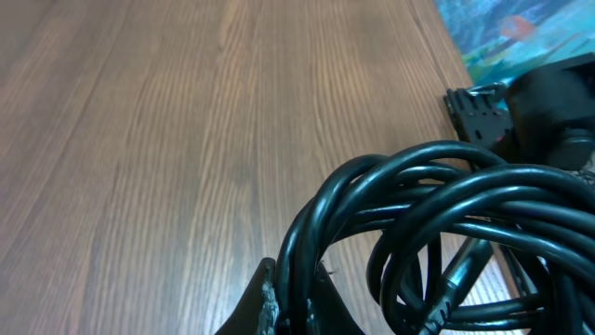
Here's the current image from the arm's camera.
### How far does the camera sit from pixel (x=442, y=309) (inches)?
3.8 inches

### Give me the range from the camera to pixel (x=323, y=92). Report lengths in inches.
19.1 inches

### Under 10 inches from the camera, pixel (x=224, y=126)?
no

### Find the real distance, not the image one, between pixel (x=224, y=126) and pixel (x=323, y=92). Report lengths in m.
0.164 metres

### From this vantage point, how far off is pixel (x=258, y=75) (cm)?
50.8 centimetres

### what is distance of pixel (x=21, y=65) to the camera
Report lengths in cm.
53.4 centimetres

